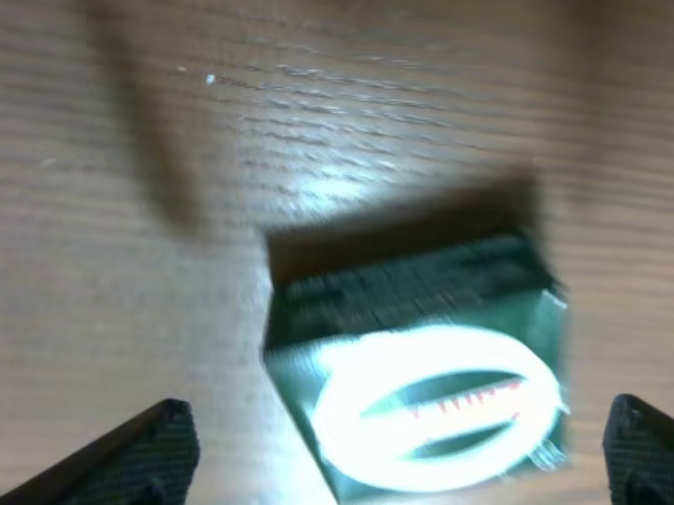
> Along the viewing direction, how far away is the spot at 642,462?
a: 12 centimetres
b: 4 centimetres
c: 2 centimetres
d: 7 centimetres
d
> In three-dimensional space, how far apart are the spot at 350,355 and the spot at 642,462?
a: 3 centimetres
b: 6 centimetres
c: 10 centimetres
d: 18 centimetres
b
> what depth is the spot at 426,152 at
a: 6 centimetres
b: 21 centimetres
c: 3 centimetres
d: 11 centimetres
d
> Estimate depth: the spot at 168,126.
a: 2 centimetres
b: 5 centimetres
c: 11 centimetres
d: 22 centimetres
c
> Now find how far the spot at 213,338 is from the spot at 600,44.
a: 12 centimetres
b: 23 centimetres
a
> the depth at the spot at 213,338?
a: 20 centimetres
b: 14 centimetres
b
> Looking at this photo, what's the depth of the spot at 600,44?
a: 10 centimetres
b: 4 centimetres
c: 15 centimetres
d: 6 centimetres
a
